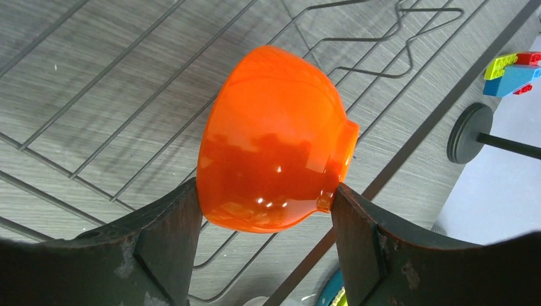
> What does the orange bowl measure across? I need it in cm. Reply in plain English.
Measured across, the orange bowl comes to 6.8 centimeters.
